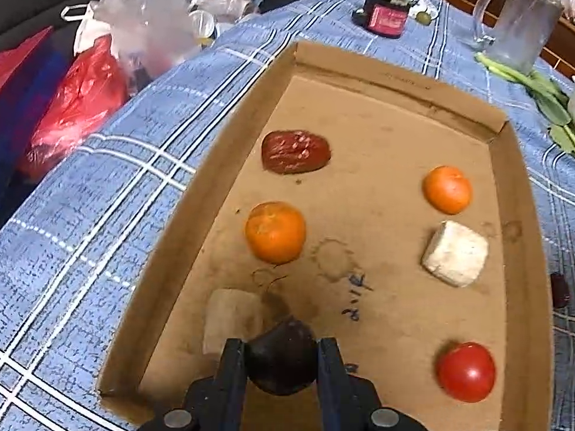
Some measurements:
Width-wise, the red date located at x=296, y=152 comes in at 2.8 centimeters.
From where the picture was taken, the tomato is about 15.1 centimeters away.
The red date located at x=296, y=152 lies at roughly 21.7 centimeters from the camera.
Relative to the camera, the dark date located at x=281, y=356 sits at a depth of 11.2 centimeters.
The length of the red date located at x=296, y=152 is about 4.6 centimeters.
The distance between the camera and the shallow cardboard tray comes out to 20.7 centimeters.
